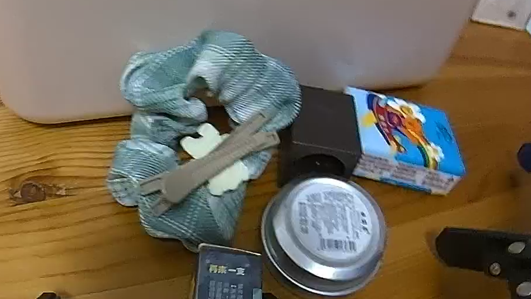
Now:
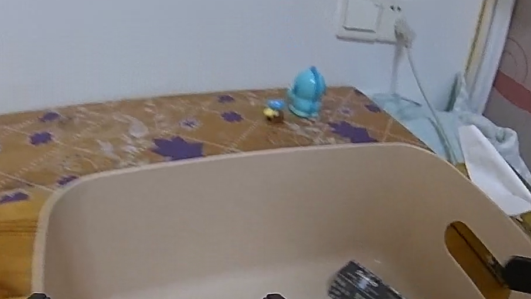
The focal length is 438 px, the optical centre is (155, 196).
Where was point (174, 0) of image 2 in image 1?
out of view
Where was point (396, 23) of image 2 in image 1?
out of view
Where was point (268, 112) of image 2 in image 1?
out of view
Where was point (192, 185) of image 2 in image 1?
out of view
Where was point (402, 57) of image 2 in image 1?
out of view
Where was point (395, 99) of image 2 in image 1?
out of view
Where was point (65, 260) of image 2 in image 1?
out of view
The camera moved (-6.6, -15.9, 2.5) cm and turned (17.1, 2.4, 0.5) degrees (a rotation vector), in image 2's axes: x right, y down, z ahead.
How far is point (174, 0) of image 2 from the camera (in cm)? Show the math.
In image 1: out of view, so can't triangulate
Depth by eye ≈ 54.0 cm
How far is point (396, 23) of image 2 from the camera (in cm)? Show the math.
In image 1: out of view, so can't triangulate
Depth by eye ≈ 63.3 cm
